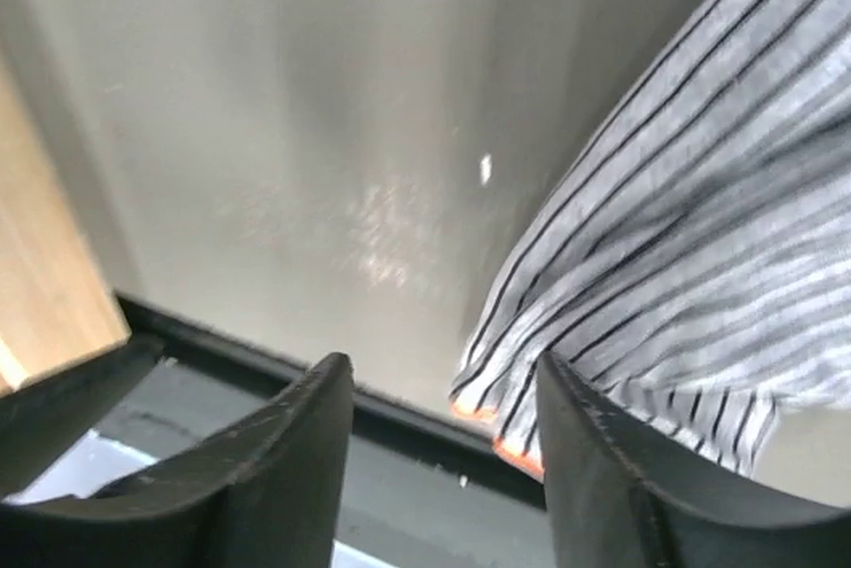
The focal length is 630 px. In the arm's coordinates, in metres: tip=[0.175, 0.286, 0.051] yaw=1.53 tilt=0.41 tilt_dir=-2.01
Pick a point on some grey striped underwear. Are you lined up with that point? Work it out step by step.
Grey striped underwear: pixel (752, 250)
Going straight down, the gripper lands at: (476, 304)
Offset right in the picture ≈ 0.056 m
Offset up in the picture ≈ 0.038 m
Picture right, in the arm's axes = (cos(yaw), sin(yaw)) = (cos(1.53), sin(1.53)) = (0.041, 0.999)
Picture up, in the arm's axes = (-sin(yaw), cos(yaw)) = (-0.999, 0.041)
Move = offset right × picture right + offset up × picture up = 0.056 × (0.041, 0.999) + 0.038 × (-0.999, 0.041) = (-0.036, 0.058) m
Target = tip + move = (0.175, 0.286) + (-0.036, 0.058) = (0.139, 0.344) m
Distance to move = √((-0.036)² + 0.058²) = 0.068 m
Lined up (within 0.02 m)? 0.068 ≥ 0.02, so no
